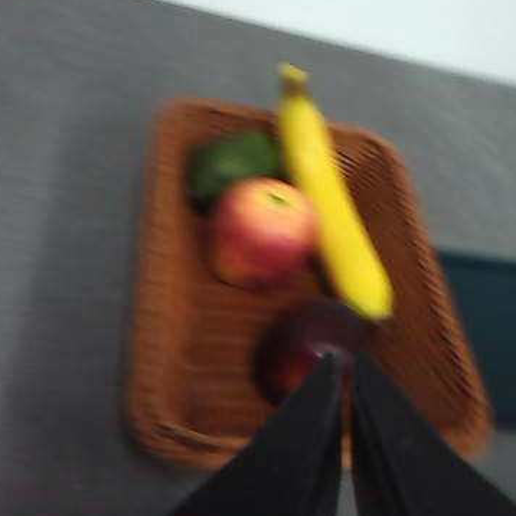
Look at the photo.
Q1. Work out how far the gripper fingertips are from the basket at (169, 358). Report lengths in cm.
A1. 25.1 centimeters

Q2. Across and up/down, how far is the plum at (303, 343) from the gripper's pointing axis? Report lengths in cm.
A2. left: 2.4 centimeters, down: 11.7 centimeters

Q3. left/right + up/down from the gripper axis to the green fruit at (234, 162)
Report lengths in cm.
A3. left: 7.9 centimeters, down: 5.4 centimeters

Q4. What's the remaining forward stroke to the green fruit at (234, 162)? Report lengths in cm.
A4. 33.4 centimeters

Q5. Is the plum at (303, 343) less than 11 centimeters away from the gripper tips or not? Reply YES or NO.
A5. NO

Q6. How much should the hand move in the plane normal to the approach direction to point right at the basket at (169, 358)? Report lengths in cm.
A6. left: 9.6 centimeters, down: 12.4 centimeters

